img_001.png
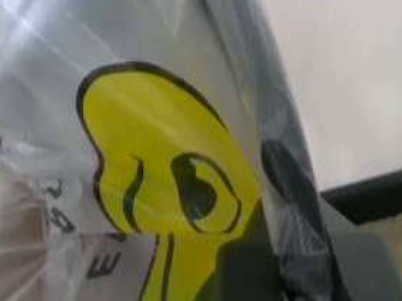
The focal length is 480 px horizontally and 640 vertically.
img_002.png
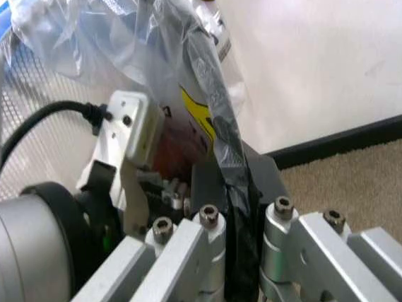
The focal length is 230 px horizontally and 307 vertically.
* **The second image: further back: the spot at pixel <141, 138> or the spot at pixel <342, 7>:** spot at pixel <342, 7>
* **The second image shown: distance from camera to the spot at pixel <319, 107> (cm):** 46.6
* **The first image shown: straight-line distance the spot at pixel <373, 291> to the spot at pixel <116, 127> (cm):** 7.8
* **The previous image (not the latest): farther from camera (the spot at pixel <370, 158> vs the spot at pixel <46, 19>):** spot at pixel <370, 158>
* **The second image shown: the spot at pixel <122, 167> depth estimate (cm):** 16.6
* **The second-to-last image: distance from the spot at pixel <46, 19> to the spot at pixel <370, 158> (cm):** 42.4
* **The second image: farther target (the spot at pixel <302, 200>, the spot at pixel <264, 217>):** spot at pixel <302, 200>
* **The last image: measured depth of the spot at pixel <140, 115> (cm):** 17.6
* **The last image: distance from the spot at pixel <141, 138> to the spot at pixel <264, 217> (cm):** 11.5
